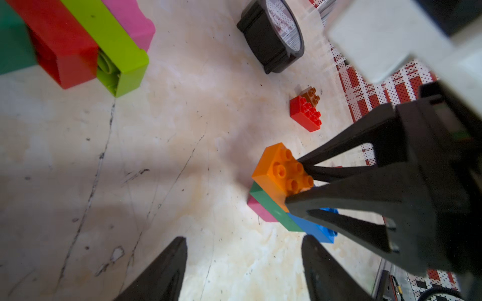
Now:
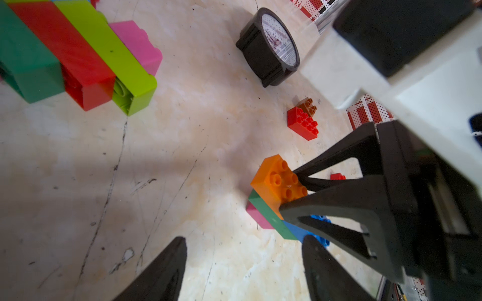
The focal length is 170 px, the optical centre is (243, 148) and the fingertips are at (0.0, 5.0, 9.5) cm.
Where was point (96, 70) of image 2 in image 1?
[73, 37]
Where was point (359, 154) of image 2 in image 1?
[374, 140]
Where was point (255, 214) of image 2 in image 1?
[257, 208]
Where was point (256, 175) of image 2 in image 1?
[257, 166]
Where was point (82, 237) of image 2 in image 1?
[62, 235]
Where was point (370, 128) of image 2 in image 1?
[388, 111]
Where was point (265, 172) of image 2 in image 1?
[268, 163]
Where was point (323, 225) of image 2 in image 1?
[336, 219]
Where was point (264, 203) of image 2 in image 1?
[267, 195]
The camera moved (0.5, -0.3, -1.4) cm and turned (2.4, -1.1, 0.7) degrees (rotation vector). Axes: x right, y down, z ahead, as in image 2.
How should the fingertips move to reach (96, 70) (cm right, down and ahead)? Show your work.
Match in image 1: (73, 37)
Lens distortion: small
Without the rotation = (73, 37) rotated by (-2.4, 1.1, -0.7) degrees = (82, 51)
Parallax in y = 51 - 70 = -19 px
Pixels from centre = 51 - 148 = -97 px
Depth = (focal length * move down - pixels from centre * move ahead) / parallax = (170 * (-0.3) - (-97) * (-1.4)) / (-19) = (-51 - 135.8) / (-19) = -186.8 / (-19) = 9.8 cm
Right of the camera: about -8.6 cm
Down from the camera: about -4.3 cm
From the fingertips = (right, down, depth) - fingertips = (-8.6, -4.3, 9.8) - (0.0, 5.0, 9.5) = (-8.6, -9.3, 0.3) cm
If I closed now, would that point be between the fingertips? no
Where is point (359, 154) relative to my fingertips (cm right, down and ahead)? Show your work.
Match in image 1: (374, 140)
Lens distortion: small
Without the rotation = (374, 140) rotated by (-2.4, 1.1, -0.7) degrees = (379, 145)
Parallax in x = 379 - 359 = 20 px
Pixels from centre = 379 - 243 = 136 px
Depth = (focal length * move right - pixels from centre * move ahead) / parallax = (170 * 0.5 - 136 * (-1.4)) / 20 = (85 - (-190.4)) / 20 = 275.4 / 20 = 13.8 cm
Right of the camera = (x - centre x) * depth / focal length = (359 - 243) * 13.8 / 170 = 9.4 cm
Down from the camera = (y - centre y) * depth / focal length = (154 - 148) * 13.8 / 170 = 0.5 cm
From the fingertips = (right, down, depth) - fingertips = (9.4, 0.5, 13.8) - (0.0, 5.0, 9.5) = (9.4, -4.5, 4.3) cm
If I closed now, would that point be between the fingertips? no
